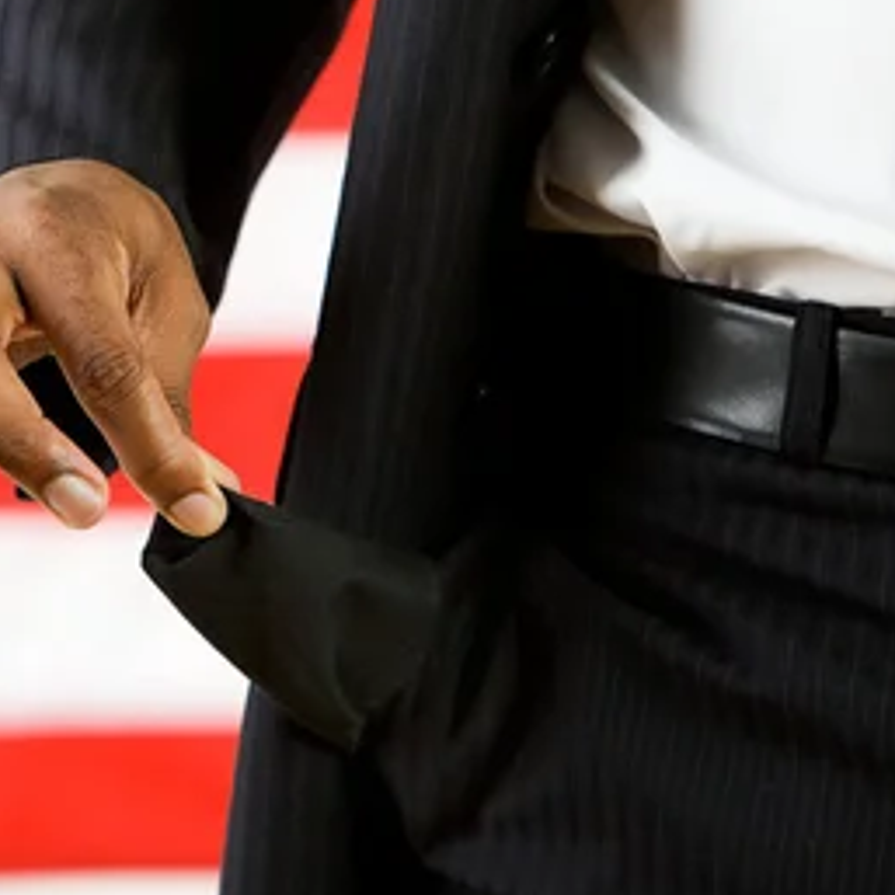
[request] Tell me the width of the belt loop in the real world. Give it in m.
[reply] 0.014 metres
